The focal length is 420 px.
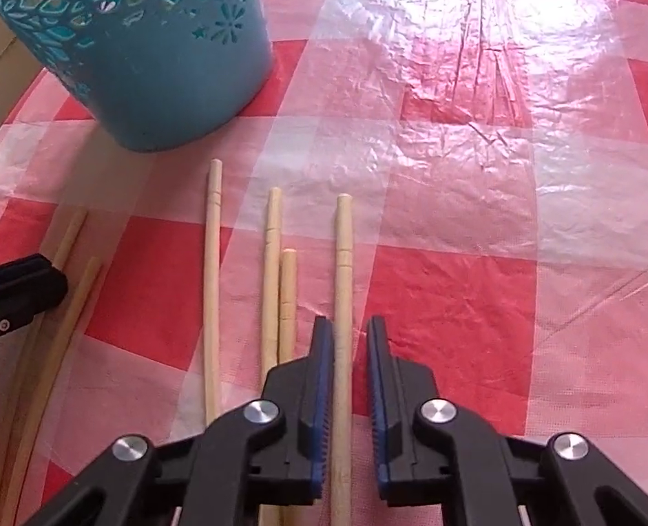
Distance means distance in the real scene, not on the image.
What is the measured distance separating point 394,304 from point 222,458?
0.264ft

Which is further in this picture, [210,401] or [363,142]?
[363,142]

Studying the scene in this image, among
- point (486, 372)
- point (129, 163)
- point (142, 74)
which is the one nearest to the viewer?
point (486, 372)

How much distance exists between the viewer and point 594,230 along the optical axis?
0.125 meters

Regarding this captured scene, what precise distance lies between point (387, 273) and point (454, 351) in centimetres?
3.4

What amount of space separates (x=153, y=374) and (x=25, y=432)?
77 millimetres

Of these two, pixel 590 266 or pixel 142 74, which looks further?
pixel 142 74

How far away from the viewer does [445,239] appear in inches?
5.44

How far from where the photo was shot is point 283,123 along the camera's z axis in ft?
0.581

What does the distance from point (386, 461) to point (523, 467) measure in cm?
2.6

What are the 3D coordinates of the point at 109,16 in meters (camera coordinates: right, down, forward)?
(-0.075, -0.082, 0.114)

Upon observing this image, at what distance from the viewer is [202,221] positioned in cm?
16.5

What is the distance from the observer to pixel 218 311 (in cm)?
14.6

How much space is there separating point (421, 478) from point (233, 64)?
0.553ft

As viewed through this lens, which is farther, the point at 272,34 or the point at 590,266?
the point at 272,34

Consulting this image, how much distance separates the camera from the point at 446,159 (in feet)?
0.493

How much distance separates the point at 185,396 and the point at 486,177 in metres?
0.131

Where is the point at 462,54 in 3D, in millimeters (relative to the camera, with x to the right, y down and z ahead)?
(63, -96, 171)

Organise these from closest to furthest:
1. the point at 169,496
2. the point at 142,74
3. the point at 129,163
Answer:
the point at 169,496
the point at 142,74
the point at 129,163

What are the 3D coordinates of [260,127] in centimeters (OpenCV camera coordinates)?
(-2.9, -5.9, 17.9)

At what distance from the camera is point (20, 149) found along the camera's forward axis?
223 millimetres

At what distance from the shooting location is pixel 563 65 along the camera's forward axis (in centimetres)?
15.6

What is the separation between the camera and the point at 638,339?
10.7 cm
